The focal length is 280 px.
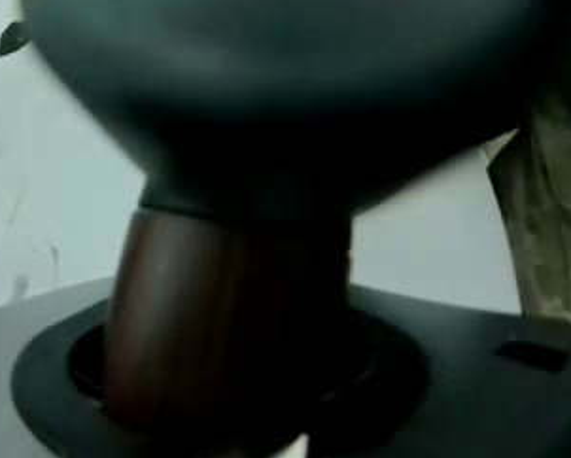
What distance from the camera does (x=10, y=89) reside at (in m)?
0.190

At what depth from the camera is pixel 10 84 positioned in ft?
0.623

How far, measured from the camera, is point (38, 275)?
0.185 metres

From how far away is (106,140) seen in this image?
0.206 m

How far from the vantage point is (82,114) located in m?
0.203
